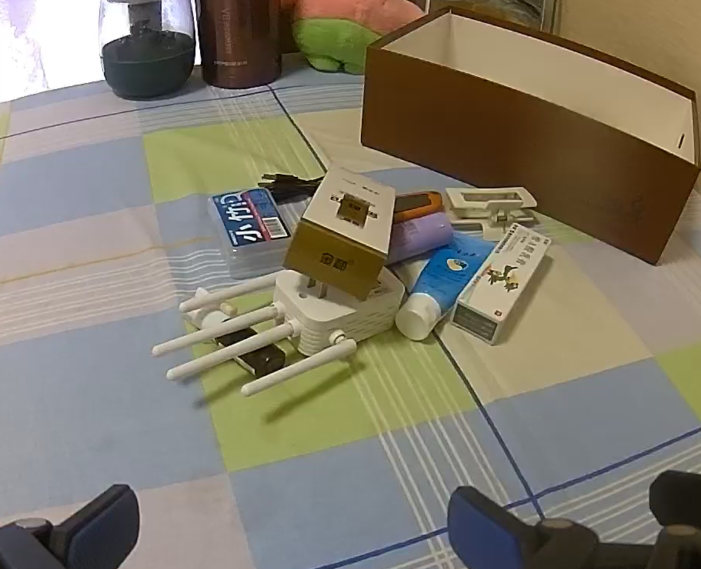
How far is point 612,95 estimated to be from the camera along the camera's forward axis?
0.658 m

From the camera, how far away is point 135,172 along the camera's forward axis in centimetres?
55.5

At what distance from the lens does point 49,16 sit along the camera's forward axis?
51.62 inches

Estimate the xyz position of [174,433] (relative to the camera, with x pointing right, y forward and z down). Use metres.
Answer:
(-0.110, 0.340, 0.092)

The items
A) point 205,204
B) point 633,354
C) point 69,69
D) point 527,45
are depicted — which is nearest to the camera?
point 633,354

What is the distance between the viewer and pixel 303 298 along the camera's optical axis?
0.381 meters

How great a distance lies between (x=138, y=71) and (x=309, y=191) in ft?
0.990

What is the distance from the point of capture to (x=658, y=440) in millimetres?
367

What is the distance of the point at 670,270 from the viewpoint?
1.698 ft

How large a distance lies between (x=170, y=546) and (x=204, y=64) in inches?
24.47

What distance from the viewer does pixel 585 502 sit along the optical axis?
328mm

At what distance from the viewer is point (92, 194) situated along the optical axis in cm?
52.3

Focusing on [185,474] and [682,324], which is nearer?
[185,474]

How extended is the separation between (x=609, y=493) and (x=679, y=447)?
8.1 cm

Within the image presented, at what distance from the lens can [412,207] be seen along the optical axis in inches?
19.98

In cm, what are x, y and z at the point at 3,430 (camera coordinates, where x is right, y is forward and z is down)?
(-23.0, 32.2, 9.3)

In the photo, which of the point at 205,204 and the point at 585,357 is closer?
the point at 585,357

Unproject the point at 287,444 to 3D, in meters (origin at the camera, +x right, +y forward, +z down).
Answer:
(-0.038, 0.344, 0.098)

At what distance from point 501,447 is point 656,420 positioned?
0.448 feet

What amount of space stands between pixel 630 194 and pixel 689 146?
13.2 cm

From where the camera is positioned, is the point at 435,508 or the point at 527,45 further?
the point at 527,45

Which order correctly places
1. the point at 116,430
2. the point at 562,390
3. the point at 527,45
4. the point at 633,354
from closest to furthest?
the point at 116,430 < the point at 562,390 < the point at 633,354 < the point at 527,45

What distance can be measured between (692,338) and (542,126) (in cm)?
23.3
